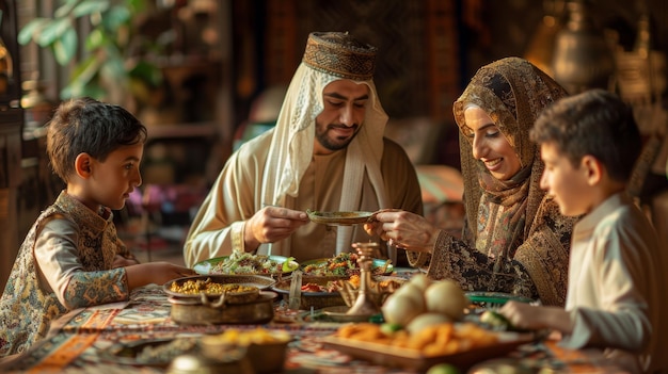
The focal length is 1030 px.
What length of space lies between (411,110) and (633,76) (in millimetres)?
2911

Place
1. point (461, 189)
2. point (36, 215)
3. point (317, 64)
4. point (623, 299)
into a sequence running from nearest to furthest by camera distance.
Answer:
point (623, 299) → point (317, 64) → point (36, 215) → point (461, 189)

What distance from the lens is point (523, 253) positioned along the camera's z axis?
331 cm

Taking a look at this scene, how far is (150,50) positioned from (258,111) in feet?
4.31

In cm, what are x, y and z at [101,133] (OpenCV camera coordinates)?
(-75, -17, 331)

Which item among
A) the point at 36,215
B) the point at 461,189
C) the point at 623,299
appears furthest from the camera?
the point at 461,189

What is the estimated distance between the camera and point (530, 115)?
346 centimetres

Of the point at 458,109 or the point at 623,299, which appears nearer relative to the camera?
the point at 623,299

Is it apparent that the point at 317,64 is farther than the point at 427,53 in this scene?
No

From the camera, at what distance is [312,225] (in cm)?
425

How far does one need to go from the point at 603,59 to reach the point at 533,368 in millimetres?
7234

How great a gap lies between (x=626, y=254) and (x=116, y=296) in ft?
4.97

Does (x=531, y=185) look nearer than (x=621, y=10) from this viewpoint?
Yes

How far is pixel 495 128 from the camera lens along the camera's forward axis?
137 inches

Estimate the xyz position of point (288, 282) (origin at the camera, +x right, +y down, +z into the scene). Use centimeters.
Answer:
(-14, 31, 326)

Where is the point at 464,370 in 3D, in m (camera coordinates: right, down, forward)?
(0.29, 0.40, 2.25)

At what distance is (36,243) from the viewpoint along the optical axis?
3211 mm

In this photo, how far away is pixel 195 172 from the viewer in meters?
12.2

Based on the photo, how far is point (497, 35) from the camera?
11859 mm

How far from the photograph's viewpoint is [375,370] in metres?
2.27

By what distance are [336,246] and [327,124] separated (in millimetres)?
508

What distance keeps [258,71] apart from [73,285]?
922 cm

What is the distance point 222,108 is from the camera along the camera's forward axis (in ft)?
38.9
